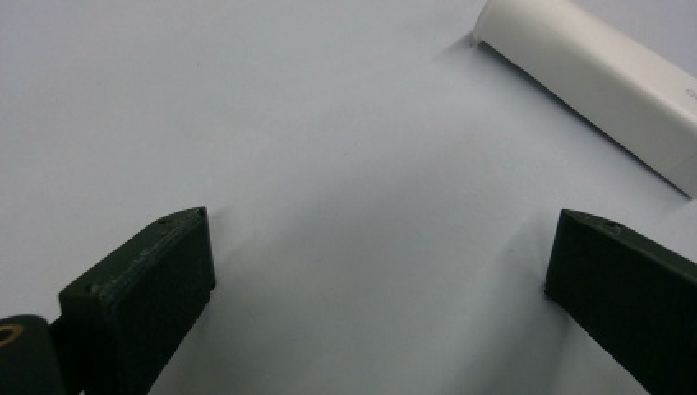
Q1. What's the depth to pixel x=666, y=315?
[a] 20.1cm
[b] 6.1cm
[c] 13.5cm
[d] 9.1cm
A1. [b]

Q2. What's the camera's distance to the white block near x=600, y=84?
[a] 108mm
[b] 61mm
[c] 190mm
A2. [a]

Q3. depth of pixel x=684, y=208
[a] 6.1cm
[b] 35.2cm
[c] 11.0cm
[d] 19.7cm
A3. [c]

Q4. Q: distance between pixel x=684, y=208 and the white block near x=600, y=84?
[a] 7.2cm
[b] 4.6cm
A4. [b]

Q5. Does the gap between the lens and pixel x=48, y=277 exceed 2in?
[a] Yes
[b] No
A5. [a]

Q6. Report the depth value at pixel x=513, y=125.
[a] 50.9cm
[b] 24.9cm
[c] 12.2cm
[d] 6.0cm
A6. [c]

